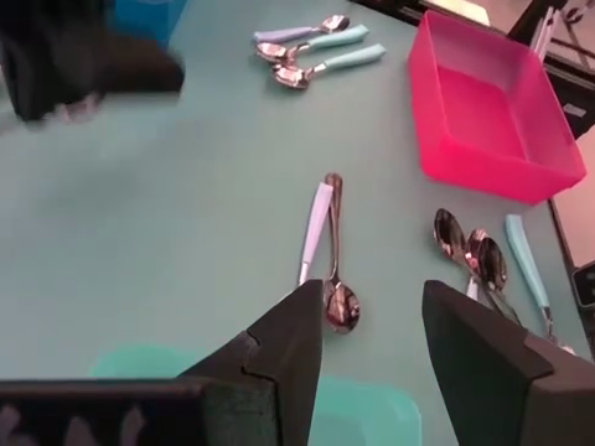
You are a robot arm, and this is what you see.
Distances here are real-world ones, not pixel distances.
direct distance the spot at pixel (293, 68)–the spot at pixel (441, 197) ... 22.8 centimetres
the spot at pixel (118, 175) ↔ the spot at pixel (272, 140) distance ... 14.5 centimetres
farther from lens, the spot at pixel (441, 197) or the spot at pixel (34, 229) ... The spot at pixel (441, 197)
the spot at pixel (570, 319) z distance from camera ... 38.7 centimetres
